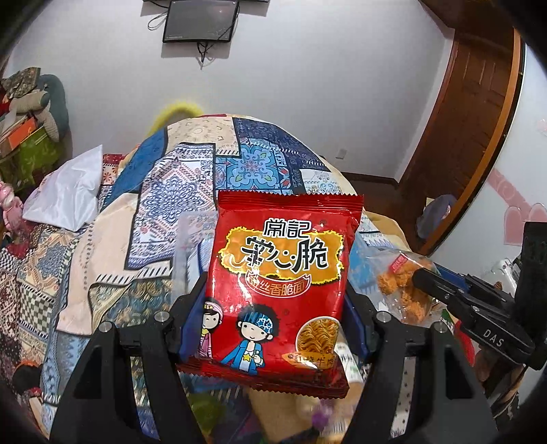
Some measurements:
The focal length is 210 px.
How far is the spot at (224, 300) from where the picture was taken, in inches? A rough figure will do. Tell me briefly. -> The spot at (224, 300) sits 4 in from the camera.
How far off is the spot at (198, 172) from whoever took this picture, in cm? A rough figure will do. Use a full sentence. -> In this image, the depth of the spot at (198, 172) is roughly 45 cm.
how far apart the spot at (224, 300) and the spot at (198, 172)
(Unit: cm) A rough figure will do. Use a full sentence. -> The direct distance between the spot at (224, 300) and the spot at (198, 172) works out to 41 cm.
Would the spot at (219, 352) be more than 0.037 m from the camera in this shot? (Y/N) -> Y.
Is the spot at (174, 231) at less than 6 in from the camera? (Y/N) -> N.
